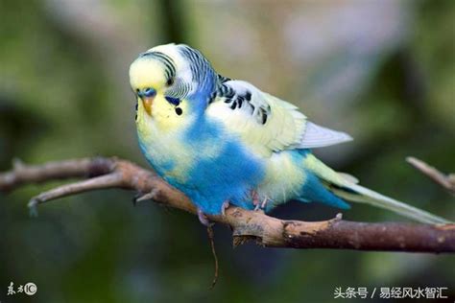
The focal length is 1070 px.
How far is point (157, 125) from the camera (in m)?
0.510
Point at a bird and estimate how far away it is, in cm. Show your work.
Position in the image: (235, 141)
Opposite edges: (131, 86), (445, 221)
Size in the image = √((445 - 131)² + (221 - 86)²) = 342 px
Actual size ≈ 17.0 cm
Depth = focal length × actual size / size in the image = 1070 × 17.0 / 342 = 53.2 cm
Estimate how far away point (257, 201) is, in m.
0.546
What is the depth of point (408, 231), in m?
0.457
